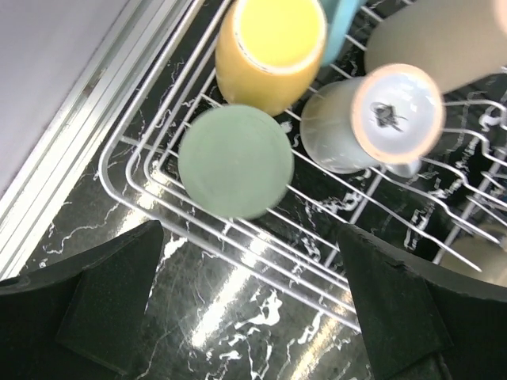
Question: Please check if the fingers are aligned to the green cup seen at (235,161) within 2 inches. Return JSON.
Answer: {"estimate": true}

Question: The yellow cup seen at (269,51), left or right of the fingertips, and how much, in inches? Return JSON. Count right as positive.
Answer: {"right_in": 0.4}

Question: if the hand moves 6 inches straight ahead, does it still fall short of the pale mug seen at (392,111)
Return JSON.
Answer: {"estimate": false}

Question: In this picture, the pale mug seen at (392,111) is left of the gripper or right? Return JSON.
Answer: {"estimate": "right"}

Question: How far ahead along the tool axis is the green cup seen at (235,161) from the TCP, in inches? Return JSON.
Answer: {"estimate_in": 1.3}

